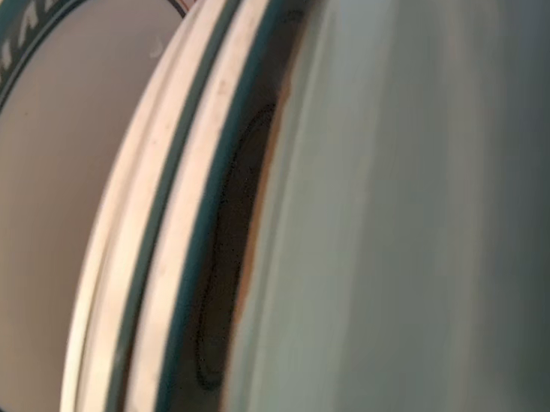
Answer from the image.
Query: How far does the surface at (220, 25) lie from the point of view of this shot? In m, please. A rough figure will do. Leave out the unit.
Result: 0.08
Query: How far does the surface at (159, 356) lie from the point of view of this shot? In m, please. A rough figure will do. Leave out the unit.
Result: 0.07
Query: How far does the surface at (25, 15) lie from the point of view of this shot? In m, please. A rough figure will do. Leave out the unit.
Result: 0.11
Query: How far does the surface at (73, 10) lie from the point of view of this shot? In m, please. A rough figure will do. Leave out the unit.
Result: 0.13
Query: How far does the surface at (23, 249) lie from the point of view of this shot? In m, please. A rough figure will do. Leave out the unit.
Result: 0.14
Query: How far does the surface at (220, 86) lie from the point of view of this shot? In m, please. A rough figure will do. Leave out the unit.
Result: 0.08
